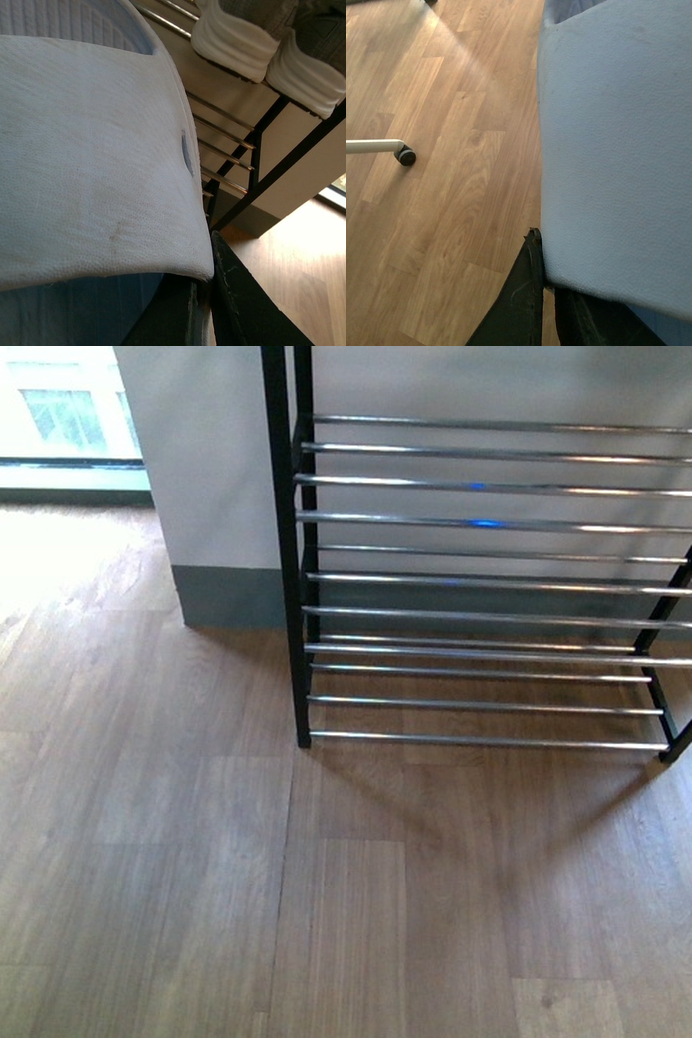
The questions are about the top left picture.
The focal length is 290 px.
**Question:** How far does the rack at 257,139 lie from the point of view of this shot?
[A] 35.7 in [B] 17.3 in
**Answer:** [B]

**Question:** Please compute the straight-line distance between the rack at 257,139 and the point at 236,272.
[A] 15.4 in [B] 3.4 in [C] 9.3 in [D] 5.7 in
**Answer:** [A]

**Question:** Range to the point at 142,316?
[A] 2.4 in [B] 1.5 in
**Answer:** [A]

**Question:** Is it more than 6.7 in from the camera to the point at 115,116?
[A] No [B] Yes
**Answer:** [A]

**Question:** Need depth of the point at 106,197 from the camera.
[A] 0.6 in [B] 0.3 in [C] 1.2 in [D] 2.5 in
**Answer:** [D]

